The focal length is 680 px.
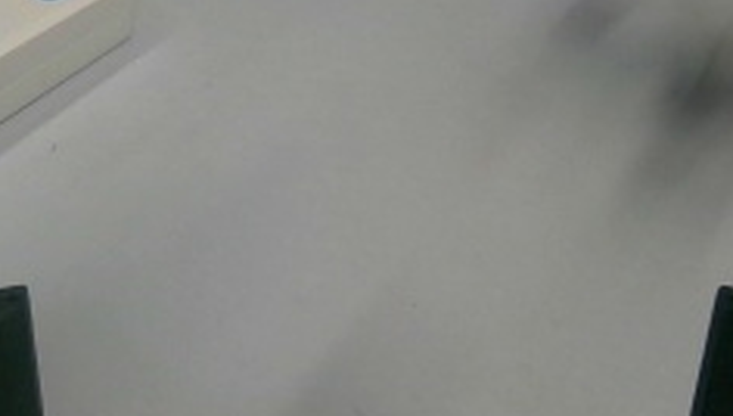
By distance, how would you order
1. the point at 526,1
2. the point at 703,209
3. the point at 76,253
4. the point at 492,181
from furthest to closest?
the point at 526,1 → the point at 703,209 → the point at 492,181 → the point at 76,253

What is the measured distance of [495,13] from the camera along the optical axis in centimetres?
36.2

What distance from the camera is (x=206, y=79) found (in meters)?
0.278

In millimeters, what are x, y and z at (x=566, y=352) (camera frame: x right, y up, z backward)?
(70, -52, -243)

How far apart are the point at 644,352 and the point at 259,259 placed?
0.145 m

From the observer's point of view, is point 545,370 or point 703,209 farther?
point 703,209

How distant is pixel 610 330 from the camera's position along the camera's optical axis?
254mm

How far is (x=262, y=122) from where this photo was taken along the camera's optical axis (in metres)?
0.272

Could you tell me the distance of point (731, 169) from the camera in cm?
33.4

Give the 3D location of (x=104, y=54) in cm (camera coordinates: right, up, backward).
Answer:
(-10.6, 6.1, -26.7)

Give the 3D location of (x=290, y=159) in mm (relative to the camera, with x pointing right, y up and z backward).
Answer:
(-30, 18, -264)

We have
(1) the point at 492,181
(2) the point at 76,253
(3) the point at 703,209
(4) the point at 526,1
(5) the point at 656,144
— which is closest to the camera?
(2) the point at 76,253

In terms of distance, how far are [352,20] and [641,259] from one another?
167 millimetres

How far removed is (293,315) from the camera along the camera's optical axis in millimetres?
222

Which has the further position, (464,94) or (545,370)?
(464,94)

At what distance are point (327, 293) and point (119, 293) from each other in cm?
6.9

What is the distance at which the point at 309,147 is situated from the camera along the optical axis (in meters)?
0.270

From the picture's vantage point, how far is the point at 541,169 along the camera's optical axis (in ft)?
0.982

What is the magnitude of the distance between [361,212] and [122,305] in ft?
0.312

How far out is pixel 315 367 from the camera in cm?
21.2

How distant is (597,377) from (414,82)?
5.86 inches

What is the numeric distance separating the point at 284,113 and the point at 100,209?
3.41 inches

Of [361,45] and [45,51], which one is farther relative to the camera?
[361,45]
